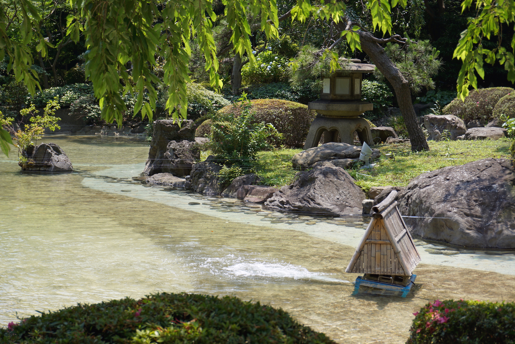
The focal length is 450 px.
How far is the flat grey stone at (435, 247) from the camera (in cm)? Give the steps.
Opposite edges: (422, 245), (446, 248)
Physical span ≈ 32.9 cm
Apparent span = sqrt((446 - 422)^2 + (248 - 245)^2) = 24 px
Distance from the camera = focal length * physical span / apparent span = 450 * 32.9 / 24 = 616.9 cm
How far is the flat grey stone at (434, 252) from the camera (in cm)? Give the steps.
Opposite edges: (428, 251), (442, 251)
Physical span ≈ 19.1 cm
Apparent span = 442 - 428 = 14 px
Distance from the camera = focal length * physical span / apparent span = 450 * 19.1 / 14 = 613.9 cm
